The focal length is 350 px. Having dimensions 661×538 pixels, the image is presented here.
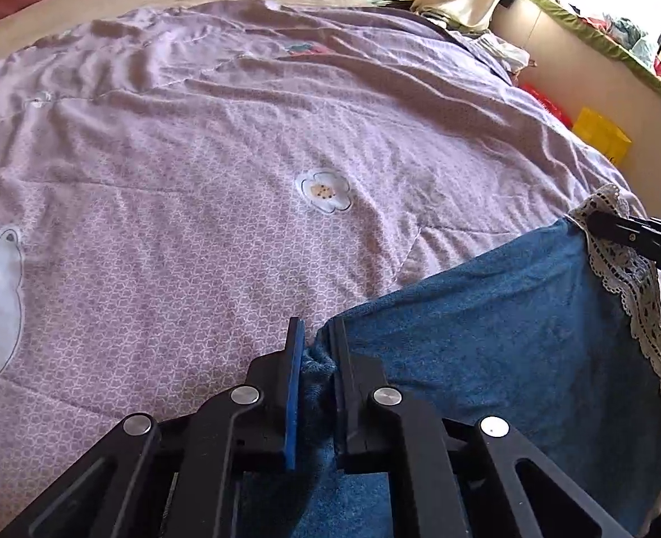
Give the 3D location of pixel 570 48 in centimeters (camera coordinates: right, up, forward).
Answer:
(113.8, 98.2, 106.4)

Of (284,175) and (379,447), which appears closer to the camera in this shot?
(379,447)

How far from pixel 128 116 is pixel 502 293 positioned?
0.263m

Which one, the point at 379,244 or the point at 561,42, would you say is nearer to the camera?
the point at 379,244

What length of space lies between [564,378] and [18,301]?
276 mm

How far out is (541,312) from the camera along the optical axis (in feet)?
0.536

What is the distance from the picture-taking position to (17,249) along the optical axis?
0.415ft

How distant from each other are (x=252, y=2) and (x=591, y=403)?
58.0cm

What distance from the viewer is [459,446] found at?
0.071 meters

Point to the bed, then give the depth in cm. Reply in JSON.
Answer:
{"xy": [173, 140], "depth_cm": 19.2}

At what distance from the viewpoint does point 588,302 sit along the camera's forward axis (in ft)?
0.575

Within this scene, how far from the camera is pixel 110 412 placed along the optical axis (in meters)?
0.107

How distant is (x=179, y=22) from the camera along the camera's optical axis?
343 mm

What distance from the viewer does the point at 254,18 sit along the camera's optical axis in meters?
0.379

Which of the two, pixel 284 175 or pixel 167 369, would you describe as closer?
pixel 167 369

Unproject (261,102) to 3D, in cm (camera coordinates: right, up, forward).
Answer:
(-5.2, 12.6, 23.7)

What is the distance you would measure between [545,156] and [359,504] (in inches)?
12.68

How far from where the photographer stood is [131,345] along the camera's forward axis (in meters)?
0.125

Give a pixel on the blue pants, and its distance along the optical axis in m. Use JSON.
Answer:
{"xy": [482, 326], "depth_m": 0.153}
